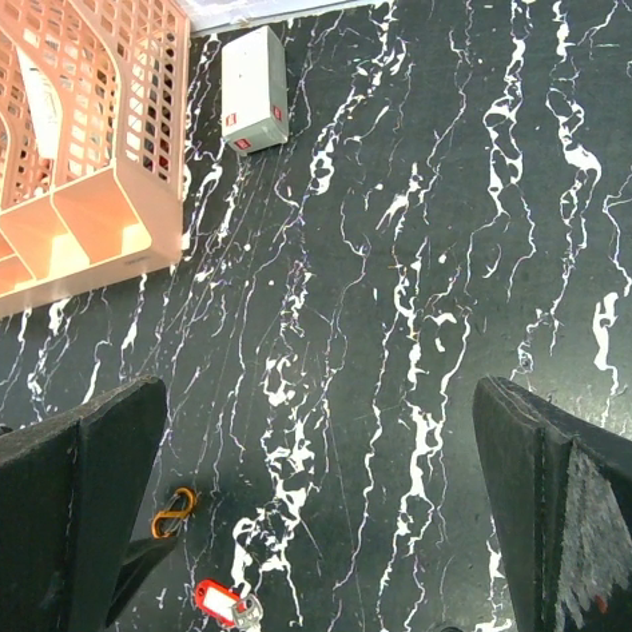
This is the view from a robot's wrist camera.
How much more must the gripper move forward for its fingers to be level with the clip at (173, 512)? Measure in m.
Approximately 0.082 m
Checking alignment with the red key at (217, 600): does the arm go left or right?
Left
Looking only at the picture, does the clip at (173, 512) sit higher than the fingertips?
No
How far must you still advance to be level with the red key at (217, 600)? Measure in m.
Approximately 0.014 m
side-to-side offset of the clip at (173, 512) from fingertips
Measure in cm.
13.9 cm left
